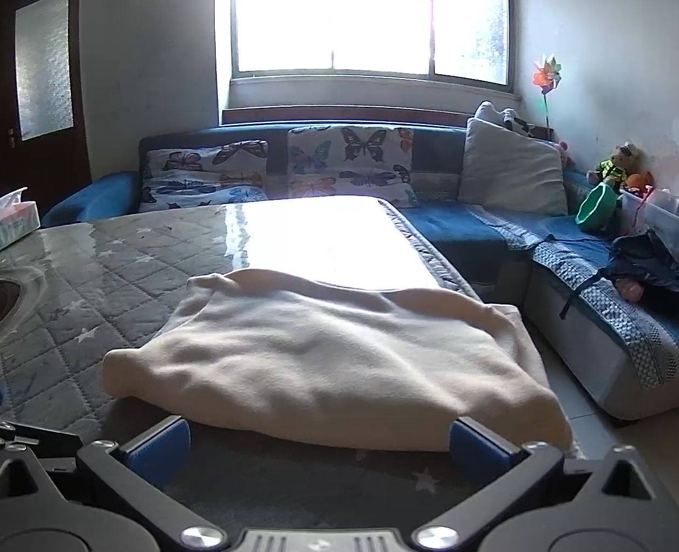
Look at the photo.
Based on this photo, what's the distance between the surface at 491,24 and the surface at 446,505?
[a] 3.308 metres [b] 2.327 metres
[a] 3.308 metres

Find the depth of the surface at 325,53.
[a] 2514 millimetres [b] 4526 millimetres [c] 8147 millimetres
[a] 2514 millimetres

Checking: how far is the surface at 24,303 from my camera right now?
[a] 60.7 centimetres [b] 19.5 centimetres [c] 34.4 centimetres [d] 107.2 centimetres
[c] 34.4 centimetres

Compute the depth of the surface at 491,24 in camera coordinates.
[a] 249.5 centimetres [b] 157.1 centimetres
[a] 249.5 centimetres

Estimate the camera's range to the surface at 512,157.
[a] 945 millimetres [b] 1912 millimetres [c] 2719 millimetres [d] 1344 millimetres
[b] 1912 millimetres

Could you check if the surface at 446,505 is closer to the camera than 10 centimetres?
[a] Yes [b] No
[b] No

